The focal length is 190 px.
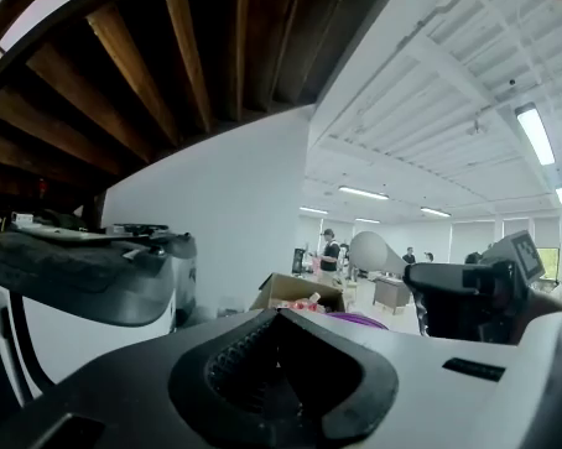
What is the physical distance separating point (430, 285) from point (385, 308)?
467.9 cm

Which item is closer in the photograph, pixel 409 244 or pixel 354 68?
pixel 354 68

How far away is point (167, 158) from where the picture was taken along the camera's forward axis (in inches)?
53.86

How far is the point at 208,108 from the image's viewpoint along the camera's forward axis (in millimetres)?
1179

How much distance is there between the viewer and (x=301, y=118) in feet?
5.467

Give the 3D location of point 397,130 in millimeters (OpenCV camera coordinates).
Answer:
(1433, -1131, 1920)

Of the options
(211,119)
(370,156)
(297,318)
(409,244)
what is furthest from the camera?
(409,244)

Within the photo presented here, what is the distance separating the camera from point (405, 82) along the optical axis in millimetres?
1215

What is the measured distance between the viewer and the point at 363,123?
6.367ft

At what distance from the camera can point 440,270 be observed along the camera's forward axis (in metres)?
0.166

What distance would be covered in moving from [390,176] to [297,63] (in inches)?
105.85

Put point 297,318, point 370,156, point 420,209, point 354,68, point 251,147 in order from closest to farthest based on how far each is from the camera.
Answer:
point 297,318 → point 354,68 → point 251,147 → point 370,156 → point 420,209

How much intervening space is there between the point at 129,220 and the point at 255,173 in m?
1.164

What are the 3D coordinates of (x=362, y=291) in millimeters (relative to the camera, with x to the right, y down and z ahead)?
(2210, 1836, 4779)

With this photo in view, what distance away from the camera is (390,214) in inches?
190.84

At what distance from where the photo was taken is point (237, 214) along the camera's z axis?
154.2 centimetres

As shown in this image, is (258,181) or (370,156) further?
(370,156)

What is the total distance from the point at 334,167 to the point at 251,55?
2.492 meters

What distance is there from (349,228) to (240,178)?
423.2cm

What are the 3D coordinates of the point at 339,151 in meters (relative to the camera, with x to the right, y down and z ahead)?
(0.811, -0.997, 2.402)

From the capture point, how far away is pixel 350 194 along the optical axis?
4.123 metres

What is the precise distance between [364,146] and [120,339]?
3.006 meters
